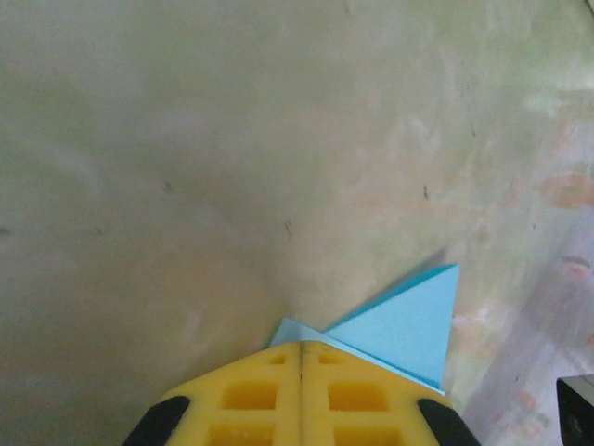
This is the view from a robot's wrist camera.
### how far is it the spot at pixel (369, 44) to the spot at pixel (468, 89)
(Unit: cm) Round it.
Approx. 5 centimeters

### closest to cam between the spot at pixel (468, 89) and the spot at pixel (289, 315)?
The spot at pixel (289, 315)

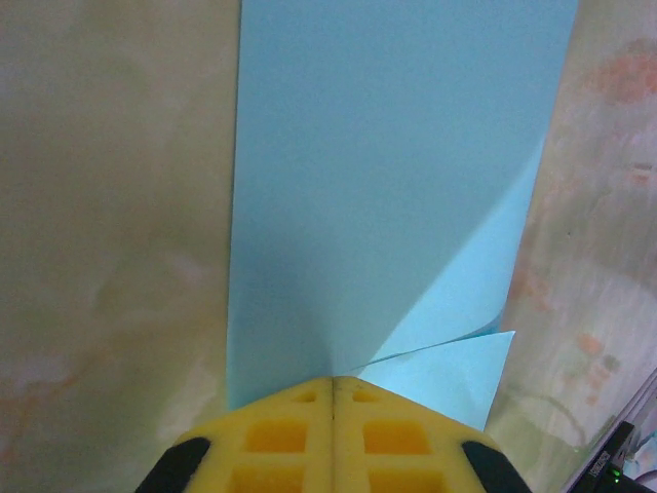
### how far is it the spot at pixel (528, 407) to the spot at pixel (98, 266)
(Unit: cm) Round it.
Approx. 21 centimeters

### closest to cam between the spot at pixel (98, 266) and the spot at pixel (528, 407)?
The spot at pixel (98, 266)

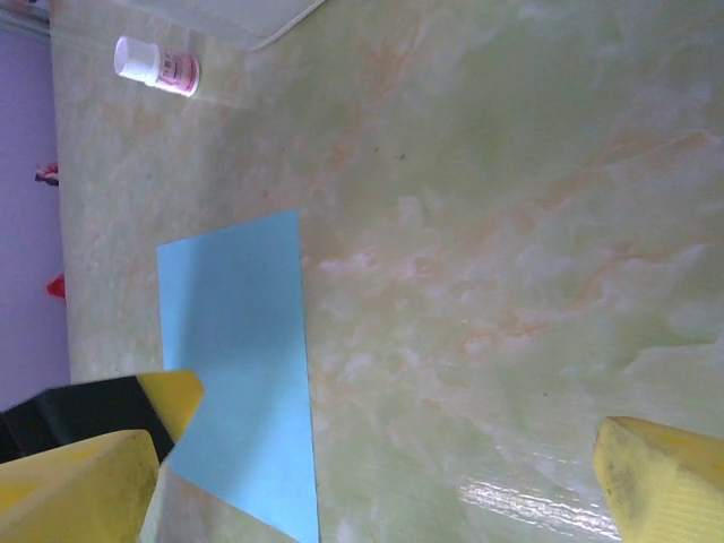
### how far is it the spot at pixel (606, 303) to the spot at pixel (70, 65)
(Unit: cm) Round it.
Approx. 67 centimeters

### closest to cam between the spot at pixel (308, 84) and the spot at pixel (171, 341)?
The spot at pixel (308, 84)

